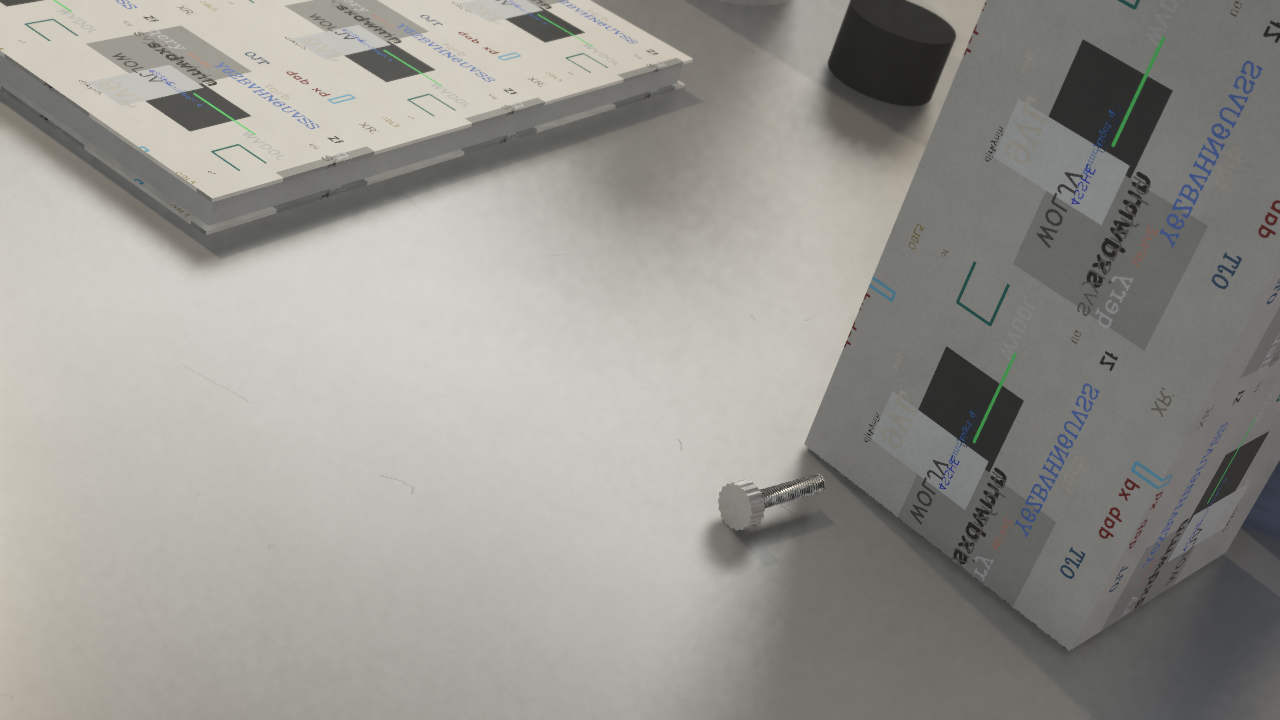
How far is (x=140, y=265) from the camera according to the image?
38.3cm

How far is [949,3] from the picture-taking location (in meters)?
0.677

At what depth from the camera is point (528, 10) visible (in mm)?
532

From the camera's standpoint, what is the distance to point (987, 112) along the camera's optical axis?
348 millimetres

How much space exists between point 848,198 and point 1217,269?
194 mm

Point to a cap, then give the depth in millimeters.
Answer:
[891,50], 568 millimeters

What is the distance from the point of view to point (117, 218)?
0.395 metres

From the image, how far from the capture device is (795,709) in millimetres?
325

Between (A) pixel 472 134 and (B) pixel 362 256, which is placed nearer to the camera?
(B) pixel 362 256

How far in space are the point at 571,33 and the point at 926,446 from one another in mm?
204

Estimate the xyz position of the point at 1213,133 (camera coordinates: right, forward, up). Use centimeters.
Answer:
(9.9, 31.8, 3.9)

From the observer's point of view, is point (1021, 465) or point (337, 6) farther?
point (337, 6)

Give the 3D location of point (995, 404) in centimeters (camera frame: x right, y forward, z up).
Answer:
(7.0, 36.1, -0.9)

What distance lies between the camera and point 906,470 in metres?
0.379

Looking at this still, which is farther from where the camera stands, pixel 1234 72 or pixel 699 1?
pixel 699 1

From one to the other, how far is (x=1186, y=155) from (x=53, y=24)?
268mm

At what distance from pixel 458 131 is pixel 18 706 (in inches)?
8.67

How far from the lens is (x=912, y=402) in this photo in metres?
0.374
